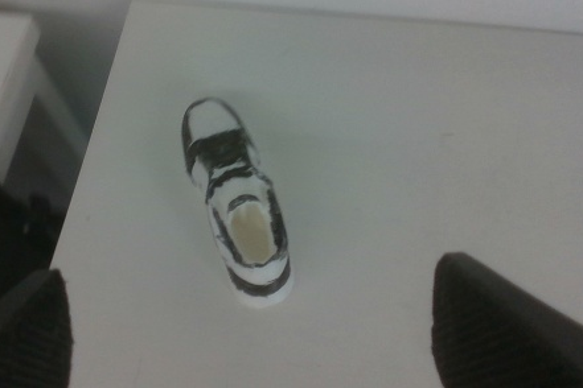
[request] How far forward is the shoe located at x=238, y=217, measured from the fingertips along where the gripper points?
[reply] 0.254 m
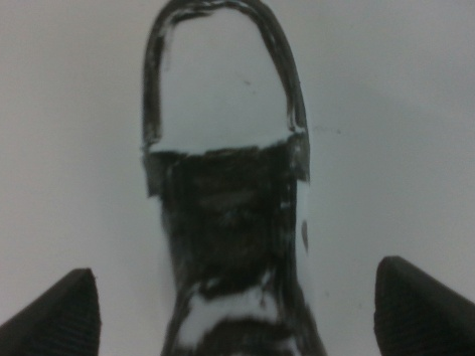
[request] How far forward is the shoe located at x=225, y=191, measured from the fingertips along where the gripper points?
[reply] 0.019 m
